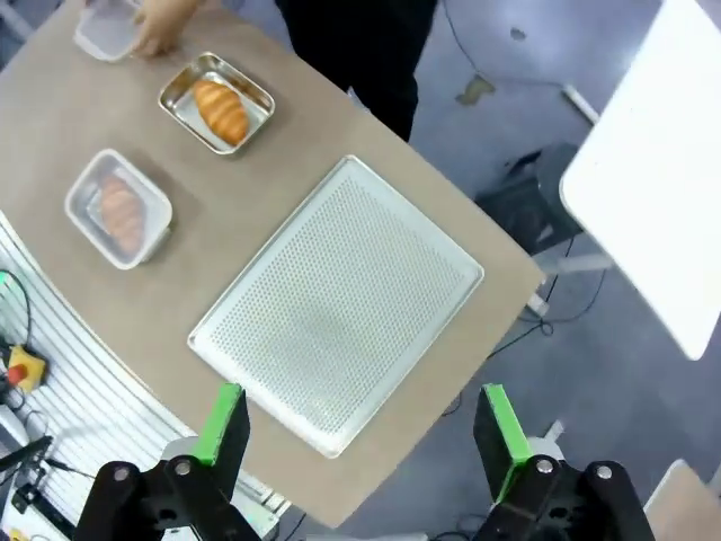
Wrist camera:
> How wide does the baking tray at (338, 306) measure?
40.8 centimeters, roughly.
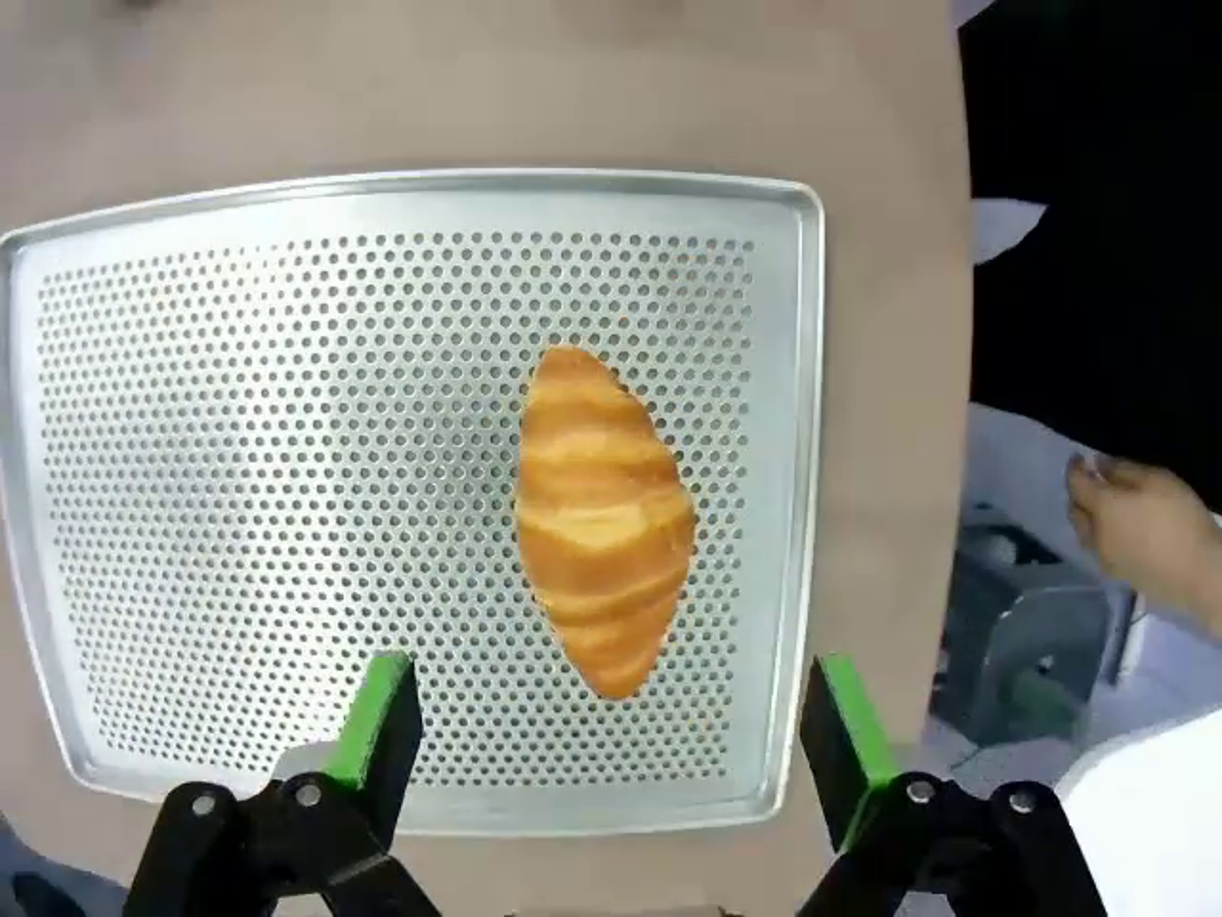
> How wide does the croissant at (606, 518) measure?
6.7 centimeters, roughly.
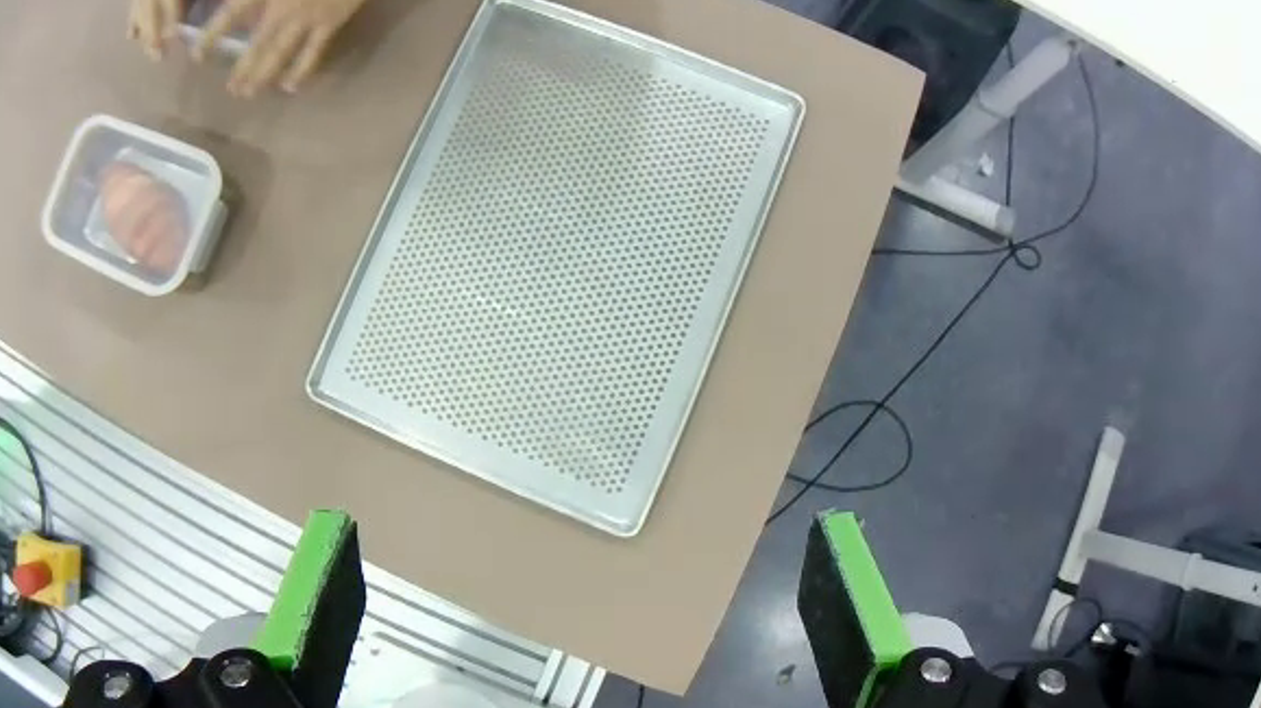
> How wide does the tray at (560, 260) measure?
31.0 centimeters, roughly.
